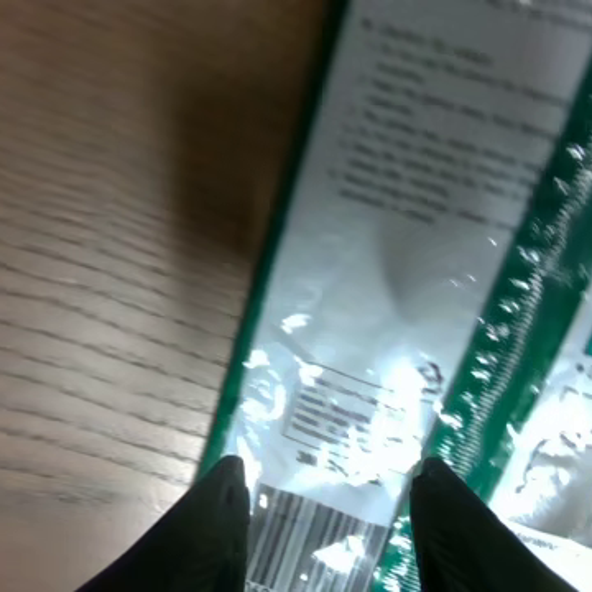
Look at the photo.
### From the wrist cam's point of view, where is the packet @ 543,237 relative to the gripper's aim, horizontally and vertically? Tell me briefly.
Move 4.9 centimeters right and 3.2 centimeters up.

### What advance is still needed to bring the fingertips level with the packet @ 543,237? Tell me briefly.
4.1 centimeters or so.

